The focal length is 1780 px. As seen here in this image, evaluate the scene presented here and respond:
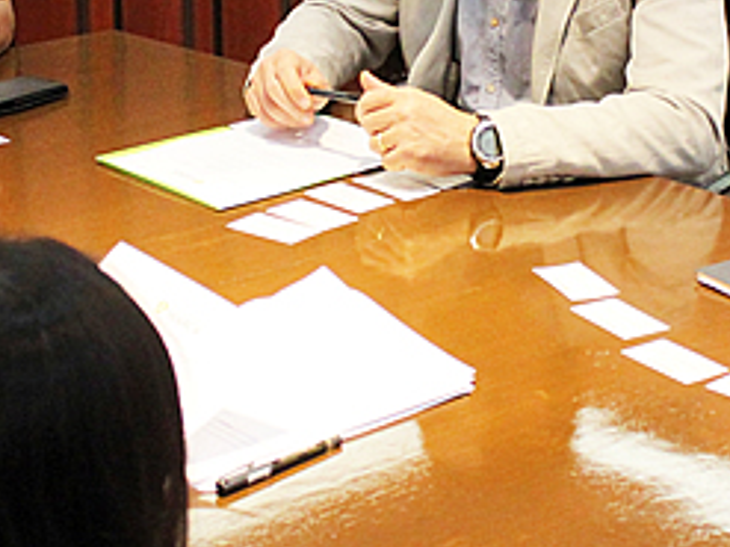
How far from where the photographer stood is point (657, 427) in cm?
179

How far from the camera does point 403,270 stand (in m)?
2.20

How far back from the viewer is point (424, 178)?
254cm

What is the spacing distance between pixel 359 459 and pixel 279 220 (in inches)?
27.2

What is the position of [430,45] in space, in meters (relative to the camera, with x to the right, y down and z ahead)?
(0.11, -0.40, 3.12)

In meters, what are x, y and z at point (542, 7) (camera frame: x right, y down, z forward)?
(0.29, -0.44, 2.90)

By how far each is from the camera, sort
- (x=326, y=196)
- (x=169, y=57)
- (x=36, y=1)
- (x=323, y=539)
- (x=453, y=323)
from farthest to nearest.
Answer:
(x=36, y=1) → (x=169, y=57) → (x=326, y=196) → (x=453, y=323) → (x=323, y=539)

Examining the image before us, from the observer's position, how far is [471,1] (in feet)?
10.1

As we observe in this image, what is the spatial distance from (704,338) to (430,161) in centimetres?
61

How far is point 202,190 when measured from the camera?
2486mm

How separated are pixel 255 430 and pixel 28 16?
3127mm

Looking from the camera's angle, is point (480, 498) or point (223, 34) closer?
point (480, 498)

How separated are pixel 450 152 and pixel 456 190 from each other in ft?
0.19

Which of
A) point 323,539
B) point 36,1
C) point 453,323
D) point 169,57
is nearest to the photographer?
point 323,539

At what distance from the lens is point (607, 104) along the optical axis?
2.58 meters

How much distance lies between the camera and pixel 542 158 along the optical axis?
97.0 inches

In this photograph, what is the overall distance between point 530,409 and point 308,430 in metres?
0.23

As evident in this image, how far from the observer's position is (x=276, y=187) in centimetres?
250

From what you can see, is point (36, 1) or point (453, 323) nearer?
point (453, 323)

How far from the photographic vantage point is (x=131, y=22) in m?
4.88

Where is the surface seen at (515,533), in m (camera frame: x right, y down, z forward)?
(0.13, 0.23, 1.60)

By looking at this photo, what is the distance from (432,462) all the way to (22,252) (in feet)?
2.57

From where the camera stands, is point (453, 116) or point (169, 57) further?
point (169, 57)
